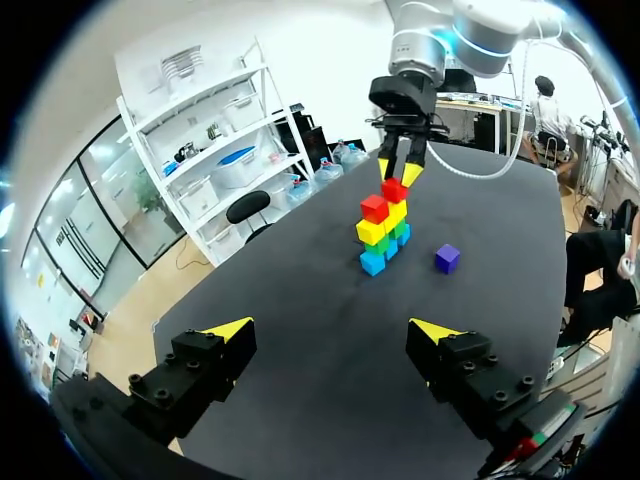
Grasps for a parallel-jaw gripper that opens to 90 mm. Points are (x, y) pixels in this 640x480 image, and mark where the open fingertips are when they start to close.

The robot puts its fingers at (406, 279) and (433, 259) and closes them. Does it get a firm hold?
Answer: No

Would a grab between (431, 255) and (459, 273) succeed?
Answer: Yes

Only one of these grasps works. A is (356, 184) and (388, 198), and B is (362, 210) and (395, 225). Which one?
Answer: B

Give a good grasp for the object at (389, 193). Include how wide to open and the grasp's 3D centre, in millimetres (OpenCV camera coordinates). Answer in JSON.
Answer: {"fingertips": [[358, 214], [412, 200]], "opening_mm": 89, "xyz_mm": [87, -57, 311]}

